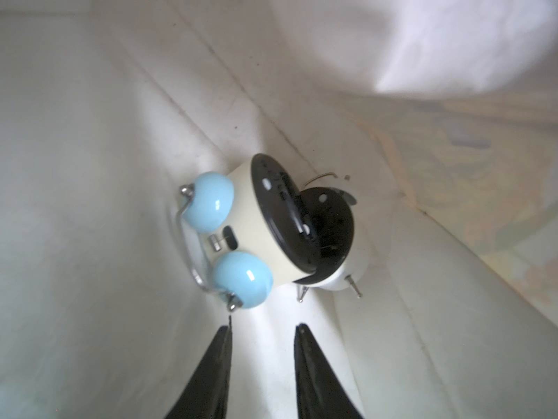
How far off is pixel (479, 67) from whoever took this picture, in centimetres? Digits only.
5.7
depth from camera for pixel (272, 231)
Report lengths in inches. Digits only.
4.5
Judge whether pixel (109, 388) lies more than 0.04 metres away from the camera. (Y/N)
Y
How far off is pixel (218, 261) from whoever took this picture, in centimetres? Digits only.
11.4
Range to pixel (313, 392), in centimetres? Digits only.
7.0
